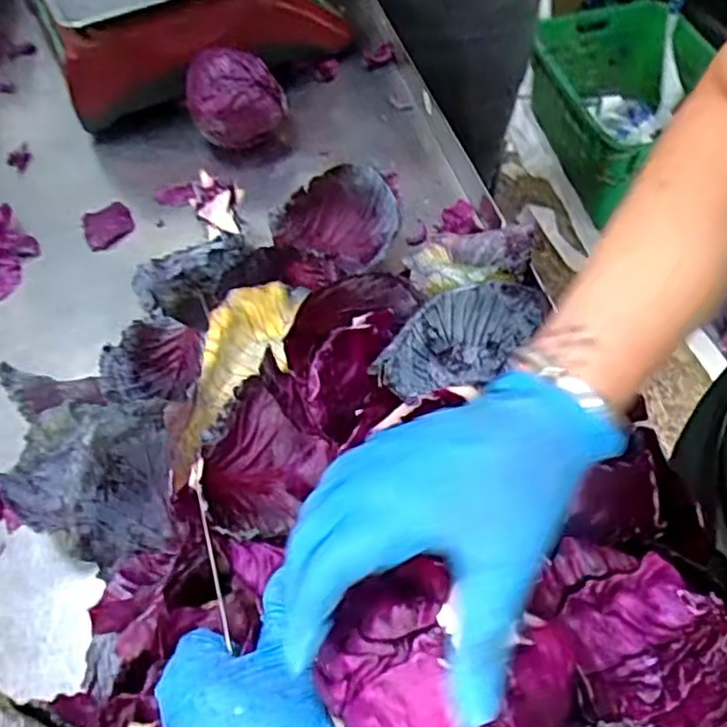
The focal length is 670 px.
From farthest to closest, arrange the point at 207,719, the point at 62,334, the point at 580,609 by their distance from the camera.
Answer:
the point at 62,334
the point at 580,609
the point at 207,719

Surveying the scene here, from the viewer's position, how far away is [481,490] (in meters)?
0.27

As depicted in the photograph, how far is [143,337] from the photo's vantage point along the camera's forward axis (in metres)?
0.55

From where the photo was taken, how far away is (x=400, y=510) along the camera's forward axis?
0.892 ft

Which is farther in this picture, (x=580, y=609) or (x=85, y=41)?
(x=85, y=41)

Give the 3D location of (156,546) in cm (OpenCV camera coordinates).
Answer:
(-14.4, 12.8, 47.5)

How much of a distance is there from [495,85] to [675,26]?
1.14 metres

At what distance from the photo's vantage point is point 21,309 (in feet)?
2.05

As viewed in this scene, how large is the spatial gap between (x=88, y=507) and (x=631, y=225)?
37.1cm

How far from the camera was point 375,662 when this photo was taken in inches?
11.08

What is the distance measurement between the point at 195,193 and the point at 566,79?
1.60 m

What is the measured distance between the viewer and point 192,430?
0.45 m

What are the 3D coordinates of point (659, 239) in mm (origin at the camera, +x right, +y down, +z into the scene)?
(141, -59, 314)

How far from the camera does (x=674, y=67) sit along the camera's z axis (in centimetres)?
179.5

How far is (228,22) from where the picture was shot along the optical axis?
2.432 ft

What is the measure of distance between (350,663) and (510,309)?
252 mm

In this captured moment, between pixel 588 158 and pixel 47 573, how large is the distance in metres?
1.62

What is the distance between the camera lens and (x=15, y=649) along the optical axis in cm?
46.1

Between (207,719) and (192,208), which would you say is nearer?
(207,719)

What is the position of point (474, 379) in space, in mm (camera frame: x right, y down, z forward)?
(67, 10, 403)

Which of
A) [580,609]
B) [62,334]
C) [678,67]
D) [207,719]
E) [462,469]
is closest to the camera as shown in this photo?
[462,469]

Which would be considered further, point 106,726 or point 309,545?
point 106,726

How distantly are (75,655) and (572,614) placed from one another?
1.059ft
